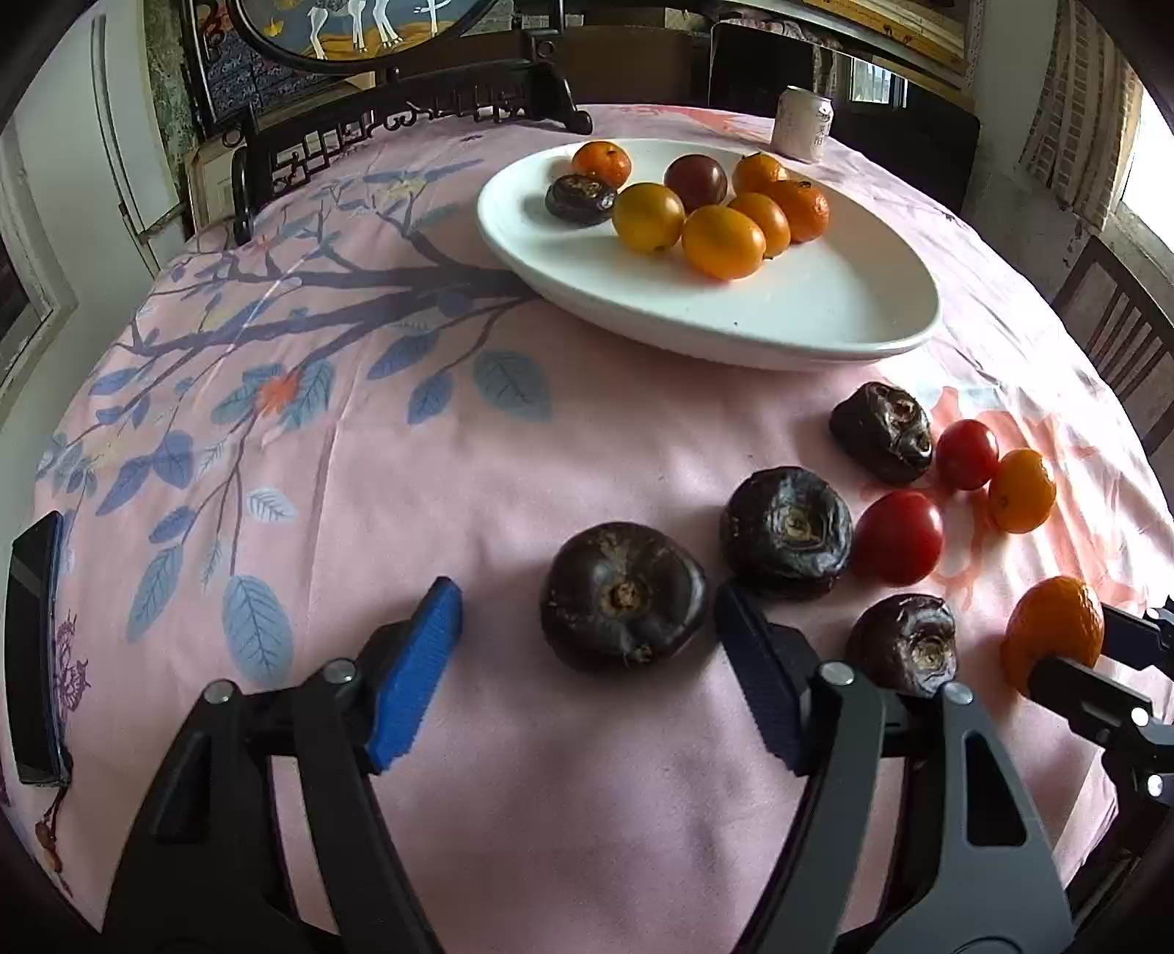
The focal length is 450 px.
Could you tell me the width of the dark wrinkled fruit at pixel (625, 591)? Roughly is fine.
4 centimeters.
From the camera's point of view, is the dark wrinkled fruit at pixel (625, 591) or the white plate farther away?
The white plate.
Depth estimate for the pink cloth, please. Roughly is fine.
16 centimeters.
